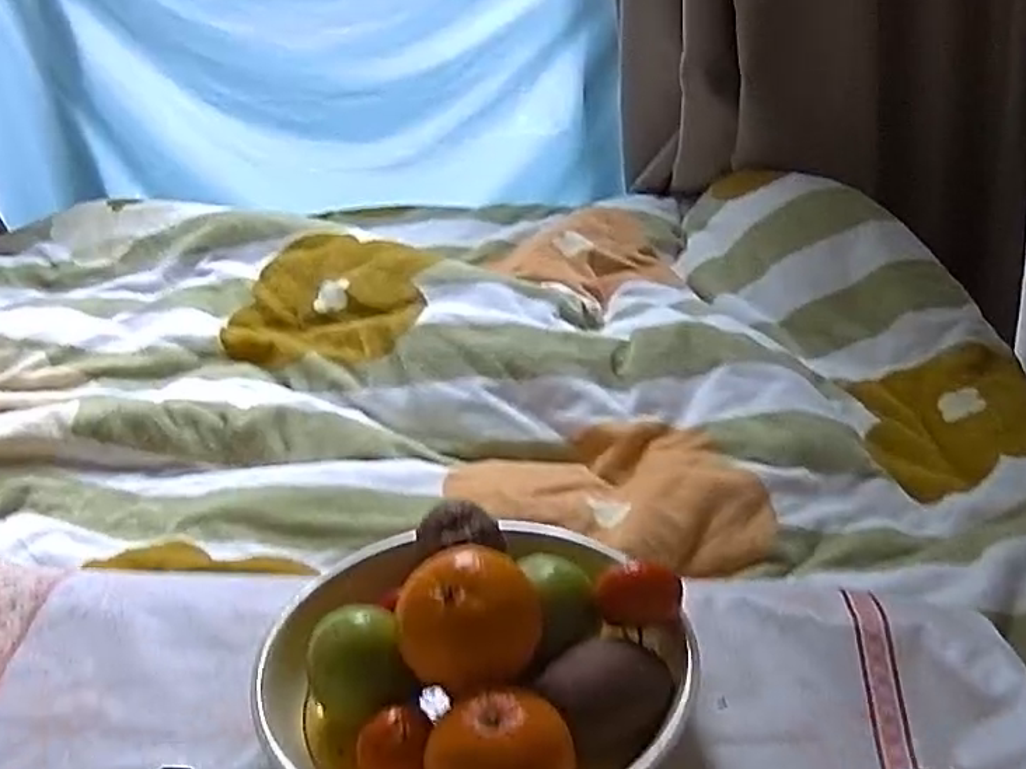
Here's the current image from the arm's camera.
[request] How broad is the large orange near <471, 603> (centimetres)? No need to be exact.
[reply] About 6 centimeters.
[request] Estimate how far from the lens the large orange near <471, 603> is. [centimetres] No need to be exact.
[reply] Maybe 42 centimeters.
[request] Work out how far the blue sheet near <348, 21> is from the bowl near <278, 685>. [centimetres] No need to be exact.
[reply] Close to 136 centimeters.
